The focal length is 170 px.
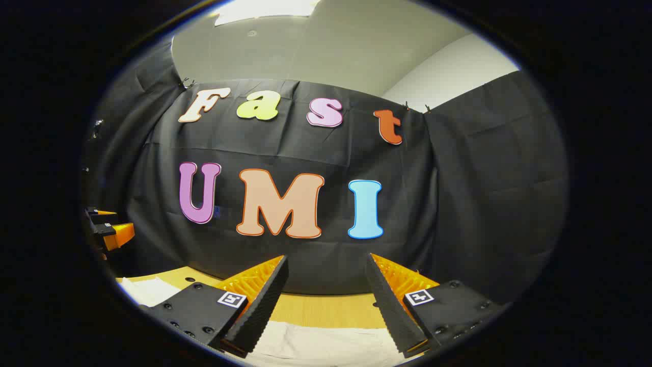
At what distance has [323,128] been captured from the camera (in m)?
0.735

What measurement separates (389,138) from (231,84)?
1.000 meters

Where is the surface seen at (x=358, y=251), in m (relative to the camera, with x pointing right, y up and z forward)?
(0.137, -0.316, 0.659)

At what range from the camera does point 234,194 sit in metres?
0.625

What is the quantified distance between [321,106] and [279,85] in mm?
301

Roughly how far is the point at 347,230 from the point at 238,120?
0.790m

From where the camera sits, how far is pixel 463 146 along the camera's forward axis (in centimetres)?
71.5

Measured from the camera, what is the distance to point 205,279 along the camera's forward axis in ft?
1.719

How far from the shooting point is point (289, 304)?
50.1cm

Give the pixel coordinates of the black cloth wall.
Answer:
(484, 203)

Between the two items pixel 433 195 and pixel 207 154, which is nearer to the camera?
pixel 207 154

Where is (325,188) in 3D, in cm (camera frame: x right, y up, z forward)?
(-0.8, -0.6, 69.1)

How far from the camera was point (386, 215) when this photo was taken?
737 mm

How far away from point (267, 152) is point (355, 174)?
1.348ft

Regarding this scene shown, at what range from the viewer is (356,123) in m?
0.789

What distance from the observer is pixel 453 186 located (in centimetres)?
77.5
